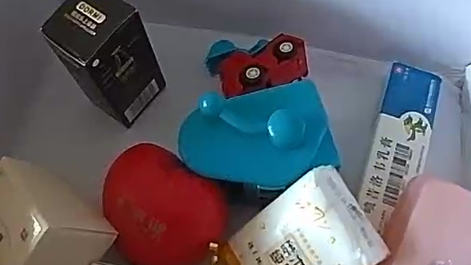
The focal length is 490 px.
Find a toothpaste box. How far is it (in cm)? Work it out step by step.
Position in the image: (401, 136)
Edge pixels: (372, 140), (427, 154)
Size in pixels = sqrt((427 - 372)^2 + (154 - 140)^2) = 57 px
Real size: about 3.3 cm
Distance from the camera = focal length * real size / size in pixels = 490 * 3.3 / 57 = 28.4 cm
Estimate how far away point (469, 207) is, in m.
0.234
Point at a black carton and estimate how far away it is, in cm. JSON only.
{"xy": [106, 52], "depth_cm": 22.0}
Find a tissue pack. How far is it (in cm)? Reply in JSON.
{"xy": [310, 251], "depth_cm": 22.5}
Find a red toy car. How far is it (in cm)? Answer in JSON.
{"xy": [266, 64], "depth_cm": 27.2}
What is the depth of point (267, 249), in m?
0.238
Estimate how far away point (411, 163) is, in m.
0.271
